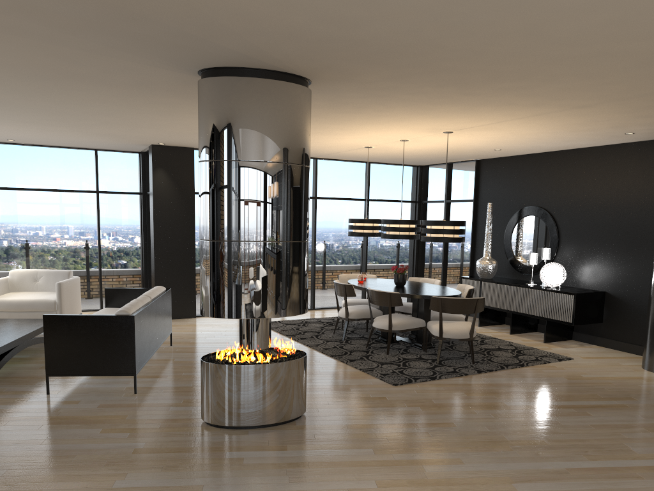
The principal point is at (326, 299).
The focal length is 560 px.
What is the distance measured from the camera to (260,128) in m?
4.15

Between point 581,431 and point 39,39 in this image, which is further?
point 581,431

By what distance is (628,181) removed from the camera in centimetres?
737

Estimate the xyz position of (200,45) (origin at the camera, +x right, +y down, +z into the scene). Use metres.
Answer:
(-0.80, -1.61, 3.56)

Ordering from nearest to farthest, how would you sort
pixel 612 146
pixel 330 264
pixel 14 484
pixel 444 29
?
1. pixel 444 29
2. pixel 14 484
3. pixel 612 146
4. pixel 330 264

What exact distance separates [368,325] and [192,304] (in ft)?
9.55

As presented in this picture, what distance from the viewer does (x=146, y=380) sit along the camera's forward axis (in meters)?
5.74

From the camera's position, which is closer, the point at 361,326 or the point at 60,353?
the point at 60,353

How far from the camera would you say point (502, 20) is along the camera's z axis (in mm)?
3018

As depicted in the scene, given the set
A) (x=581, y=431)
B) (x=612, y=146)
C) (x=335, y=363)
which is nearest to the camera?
(x=581, y=431)

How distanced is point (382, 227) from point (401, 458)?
424 cm

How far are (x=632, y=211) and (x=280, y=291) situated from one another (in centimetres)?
534

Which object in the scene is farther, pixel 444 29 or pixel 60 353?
pixel 60 353

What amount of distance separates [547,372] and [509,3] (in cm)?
456

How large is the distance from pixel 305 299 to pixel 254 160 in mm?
1177

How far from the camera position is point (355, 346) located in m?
7.39

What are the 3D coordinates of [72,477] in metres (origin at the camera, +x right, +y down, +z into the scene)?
(-1.62, 1.14, 3.59)

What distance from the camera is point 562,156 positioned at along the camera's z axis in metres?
8.24

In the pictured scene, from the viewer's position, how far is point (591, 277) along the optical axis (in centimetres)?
791

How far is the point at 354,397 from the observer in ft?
17.5

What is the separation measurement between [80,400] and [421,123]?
4.48 meters

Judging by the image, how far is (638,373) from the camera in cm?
642

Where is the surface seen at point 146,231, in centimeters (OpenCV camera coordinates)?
(-315, -119, 984)
